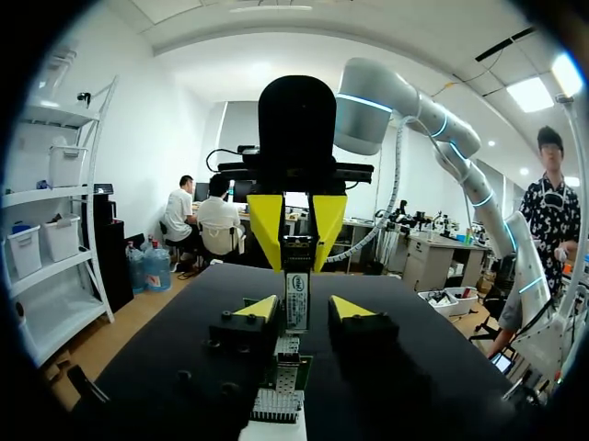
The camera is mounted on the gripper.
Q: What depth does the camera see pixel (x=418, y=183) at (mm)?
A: Roughly 2820 millimeters from the viewpoint.
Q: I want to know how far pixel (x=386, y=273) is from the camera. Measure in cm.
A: Depth: 254.0 centimeters.
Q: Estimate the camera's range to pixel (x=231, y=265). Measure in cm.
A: Around 63.3 centimeters.
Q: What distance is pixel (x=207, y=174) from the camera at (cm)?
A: 289.8 centimeters.
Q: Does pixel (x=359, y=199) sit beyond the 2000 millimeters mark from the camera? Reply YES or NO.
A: YES
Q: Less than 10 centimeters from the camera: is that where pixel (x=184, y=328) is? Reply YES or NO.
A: NO
